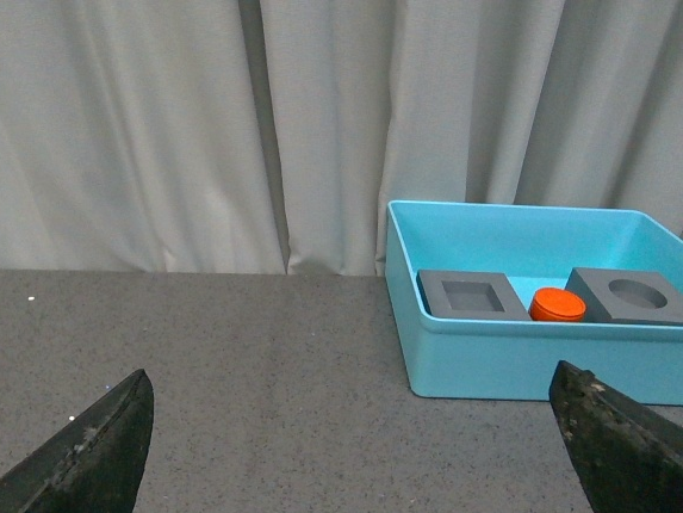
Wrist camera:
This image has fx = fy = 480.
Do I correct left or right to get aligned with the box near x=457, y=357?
right
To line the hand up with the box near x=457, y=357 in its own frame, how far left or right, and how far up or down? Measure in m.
right: 0.127 / down: 0.190
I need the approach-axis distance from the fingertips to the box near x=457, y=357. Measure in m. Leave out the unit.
0.253
